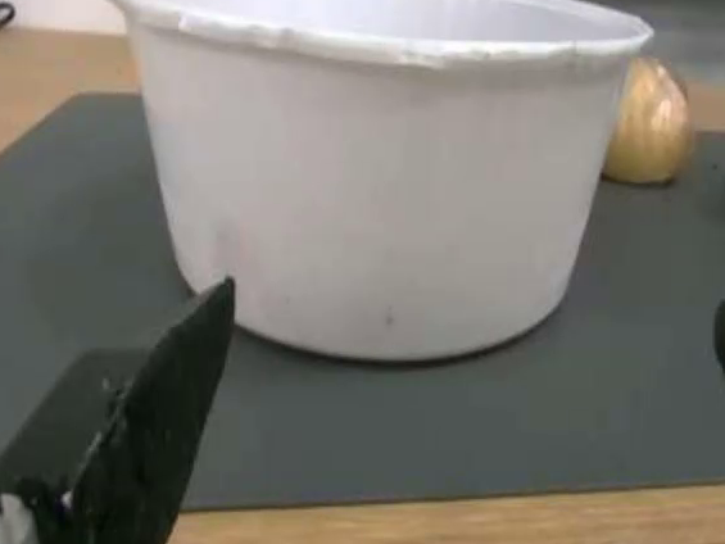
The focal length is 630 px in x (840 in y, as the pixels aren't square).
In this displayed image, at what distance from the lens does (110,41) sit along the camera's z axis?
0.731 metres

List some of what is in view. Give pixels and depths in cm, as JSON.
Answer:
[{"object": "bowl", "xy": [374, 152], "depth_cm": 20.5}]

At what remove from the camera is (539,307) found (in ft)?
0.856

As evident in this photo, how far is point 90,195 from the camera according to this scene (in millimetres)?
369

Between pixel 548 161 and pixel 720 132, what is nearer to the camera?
pixel 548 161

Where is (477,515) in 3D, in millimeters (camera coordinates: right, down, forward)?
(36, 57, 189)

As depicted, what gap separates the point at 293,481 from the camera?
198 mm

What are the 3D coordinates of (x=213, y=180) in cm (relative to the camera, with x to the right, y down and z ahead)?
(-5.2, -2.4, 23.0)

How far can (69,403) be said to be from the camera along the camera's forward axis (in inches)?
3.63

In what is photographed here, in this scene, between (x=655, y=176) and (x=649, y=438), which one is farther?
(x=655, y=176)

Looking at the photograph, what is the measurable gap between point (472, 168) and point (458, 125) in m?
0.014

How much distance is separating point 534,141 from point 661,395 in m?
0.093

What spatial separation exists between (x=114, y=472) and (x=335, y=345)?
157 millimetres

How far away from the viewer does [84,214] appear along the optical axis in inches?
13.63

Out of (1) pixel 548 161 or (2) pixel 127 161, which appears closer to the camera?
(1) pixel 548 161

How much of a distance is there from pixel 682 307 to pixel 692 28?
10.383 feet

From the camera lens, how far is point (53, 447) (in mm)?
85

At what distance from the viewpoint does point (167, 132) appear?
239 millimetres
